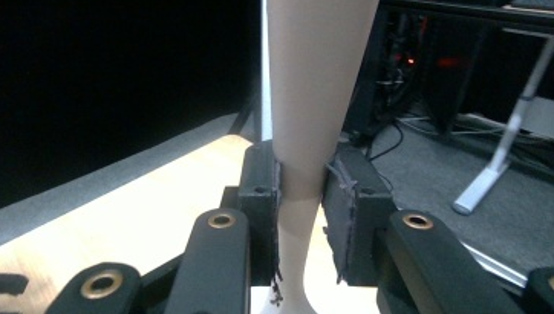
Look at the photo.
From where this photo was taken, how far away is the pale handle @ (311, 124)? 7.8 centimetres.
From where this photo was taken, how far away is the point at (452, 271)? 5.7 centimetres.
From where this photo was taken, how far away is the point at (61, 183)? 133.2 centimetres.
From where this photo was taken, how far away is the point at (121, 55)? 128.6 centimetres.
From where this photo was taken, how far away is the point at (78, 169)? 136.1 centimetres.
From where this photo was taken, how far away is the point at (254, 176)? 8.2 centimetres.
